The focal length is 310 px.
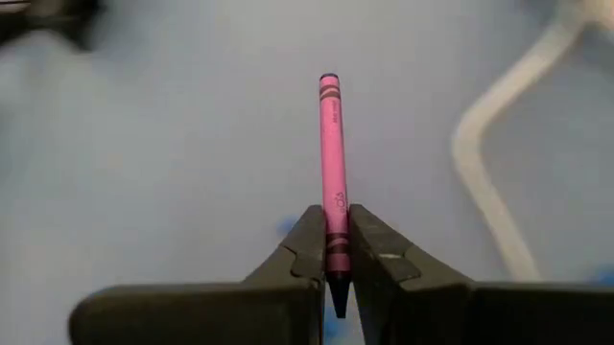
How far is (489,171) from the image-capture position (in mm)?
149

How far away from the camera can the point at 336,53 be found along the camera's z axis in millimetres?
205

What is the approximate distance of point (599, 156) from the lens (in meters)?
0.139

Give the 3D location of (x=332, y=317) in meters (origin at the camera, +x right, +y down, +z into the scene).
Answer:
(0.012, 0.067, 0.142)

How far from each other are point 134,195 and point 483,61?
8.96 inches

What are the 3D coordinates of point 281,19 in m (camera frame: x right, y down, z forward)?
(-0.018, -0.114, 0.233)

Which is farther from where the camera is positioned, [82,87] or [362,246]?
[82,87]

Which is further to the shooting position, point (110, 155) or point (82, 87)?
point (82, 87)

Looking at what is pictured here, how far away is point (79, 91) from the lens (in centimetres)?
26.7

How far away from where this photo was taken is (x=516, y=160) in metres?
0.148

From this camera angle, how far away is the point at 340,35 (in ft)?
0.690

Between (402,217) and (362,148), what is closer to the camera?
(402,217)

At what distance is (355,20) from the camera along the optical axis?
0.212 meters

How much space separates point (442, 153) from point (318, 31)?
0.123 m

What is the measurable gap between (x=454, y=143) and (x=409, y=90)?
4.1 cm

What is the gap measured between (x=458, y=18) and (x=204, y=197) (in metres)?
0.190

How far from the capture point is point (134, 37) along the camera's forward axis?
27.7 cm
